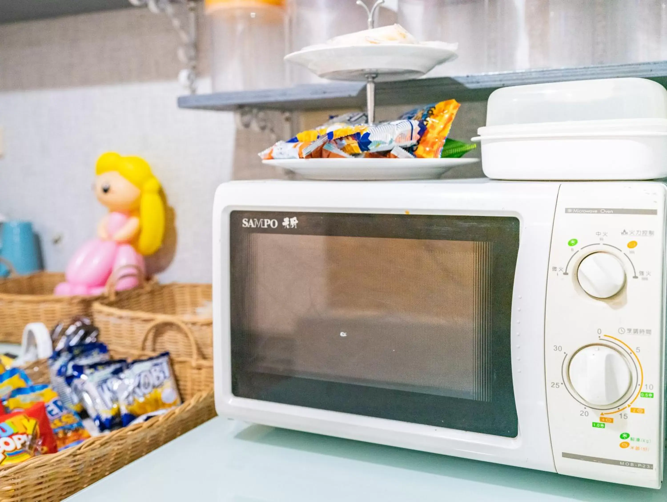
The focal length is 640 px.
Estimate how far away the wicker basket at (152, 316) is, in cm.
119.1
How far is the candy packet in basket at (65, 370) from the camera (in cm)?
107.3
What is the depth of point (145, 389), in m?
1.02
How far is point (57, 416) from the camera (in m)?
0.95
